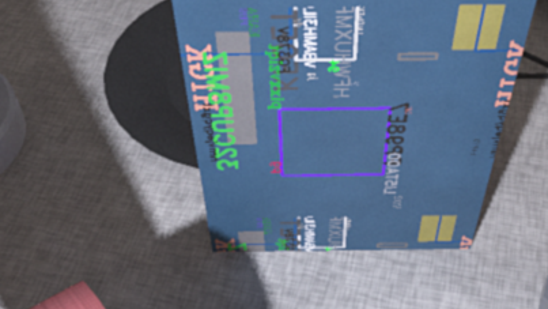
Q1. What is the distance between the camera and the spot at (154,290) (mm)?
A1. About 557 millimeters.

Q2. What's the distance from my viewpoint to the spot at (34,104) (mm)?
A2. About 685 millimeters.

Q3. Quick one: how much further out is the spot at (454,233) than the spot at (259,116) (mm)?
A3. About 81 millimeters.

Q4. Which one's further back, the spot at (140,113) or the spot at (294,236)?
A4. The spot at (140,113).

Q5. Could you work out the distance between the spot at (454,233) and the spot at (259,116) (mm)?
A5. About 174 millimeters.

